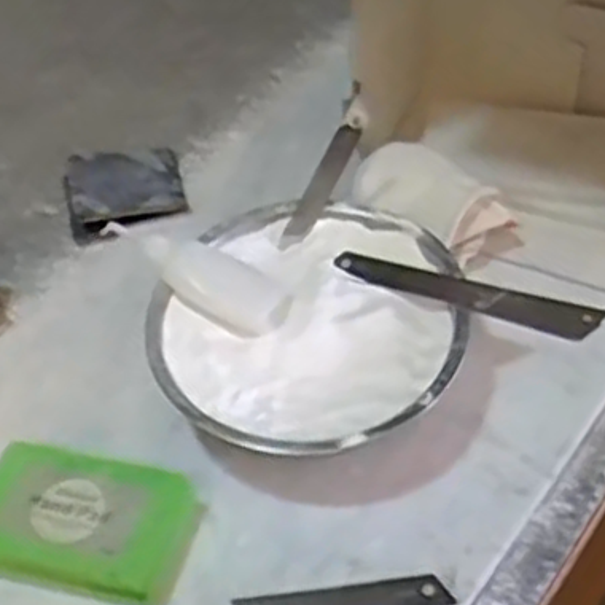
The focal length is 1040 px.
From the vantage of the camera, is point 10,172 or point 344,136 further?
point 10,172

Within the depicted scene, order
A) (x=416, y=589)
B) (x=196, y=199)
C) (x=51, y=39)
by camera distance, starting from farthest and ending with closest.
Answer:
(x=51, y=39) → (x=196, y=199) → (x=416, y=589)

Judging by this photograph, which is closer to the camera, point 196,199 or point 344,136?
point 344,136

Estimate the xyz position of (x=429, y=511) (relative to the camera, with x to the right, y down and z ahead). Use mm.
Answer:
(65, 106, 532)

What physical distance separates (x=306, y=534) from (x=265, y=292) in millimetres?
129

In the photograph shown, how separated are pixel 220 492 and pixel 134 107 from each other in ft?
1.132

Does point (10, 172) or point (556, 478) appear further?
point (10, 172)

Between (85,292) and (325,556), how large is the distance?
233mm

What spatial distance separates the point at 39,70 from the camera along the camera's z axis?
0.815 metres

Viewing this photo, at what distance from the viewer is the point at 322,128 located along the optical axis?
2.334ft

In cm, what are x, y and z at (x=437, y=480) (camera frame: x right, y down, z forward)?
(7.0, 9.2, 54.2)

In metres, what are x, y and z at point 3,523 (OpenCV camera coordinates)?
(-0.139, 0.103, 0.509)

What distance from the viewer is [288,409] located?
1.721 ft

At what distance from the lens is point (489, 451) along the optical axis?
0.548 m

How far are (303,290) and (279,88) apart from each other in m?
0.254

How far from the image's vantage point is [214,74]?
31.66 inches

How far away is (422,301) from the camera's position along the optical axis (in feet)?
1.840

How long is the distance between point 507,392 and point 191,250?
187mm

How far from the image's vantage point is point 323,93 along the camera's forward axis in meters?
0.752

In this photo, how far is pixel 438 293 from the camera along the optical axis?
1.835ft

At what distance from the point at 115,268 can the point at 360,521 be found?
229mm

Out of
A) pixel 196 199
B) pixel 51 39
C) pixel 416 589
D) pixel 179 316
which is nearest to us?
pixel 416 589

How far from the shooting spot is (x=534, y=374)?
0.575 m
